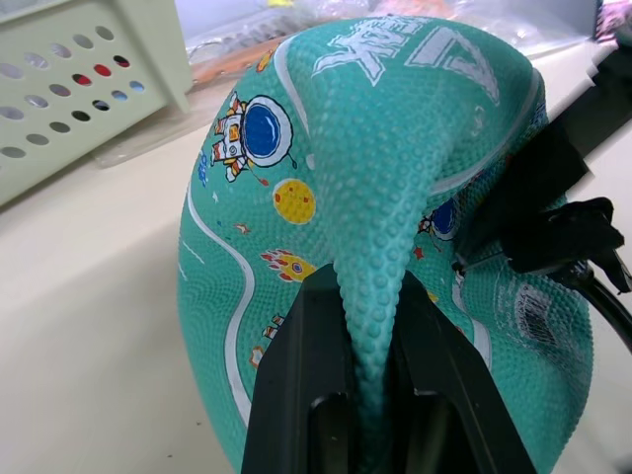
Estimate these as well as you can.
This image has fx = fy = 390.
5 centimetres: is the ball near (395, 198) farther than that from the camera?
yes
Work out how far point (444, 219) is from the camera's viewpoint.
14.8 centimetres
Which is nearest the camera out of point (346, 305) and point (290, 126)?
point (346, 305)
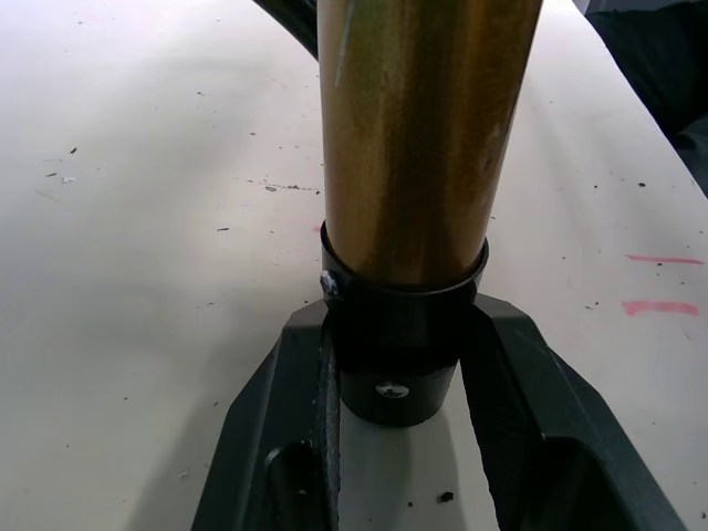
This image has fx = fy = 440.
8 centimetres: is the brass cylinder near (426, 133) farther than that from the camera?
no
Work out how far point (431, 240) is from the camera's viewpoint.
6.7 centimetres
Which is nearest the camera out of point (158, 310) and point (240, 164)?
point (158, 310)
